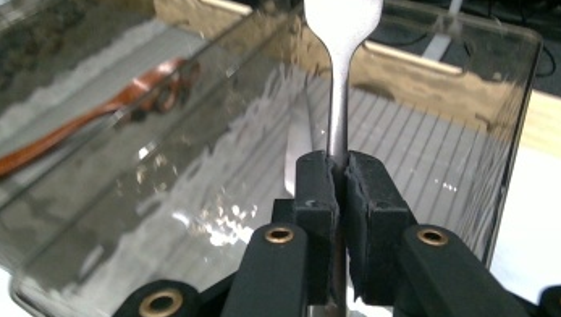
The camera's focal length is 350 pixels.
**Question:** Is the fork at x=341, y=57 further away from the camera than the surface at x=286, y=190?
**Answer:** No

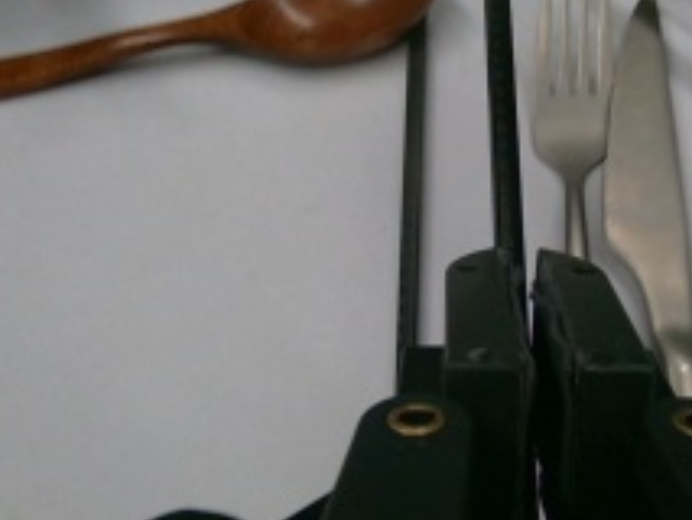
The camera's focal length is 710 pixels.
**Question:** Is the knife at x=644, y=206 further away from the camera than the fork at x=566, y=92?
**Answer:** No

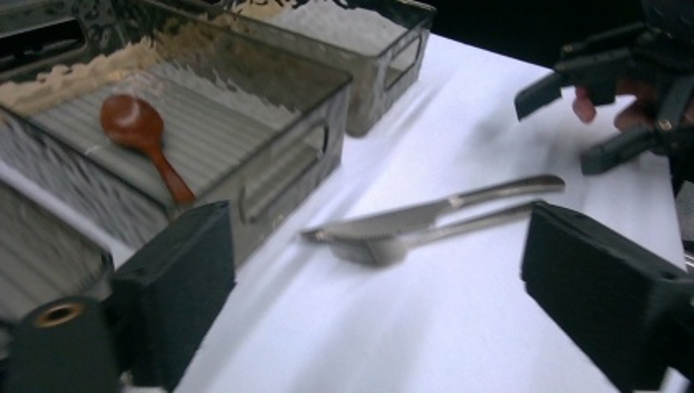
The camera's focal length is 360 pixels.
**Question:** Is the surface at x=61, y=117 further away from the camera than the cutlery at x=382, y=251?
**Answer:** Yes

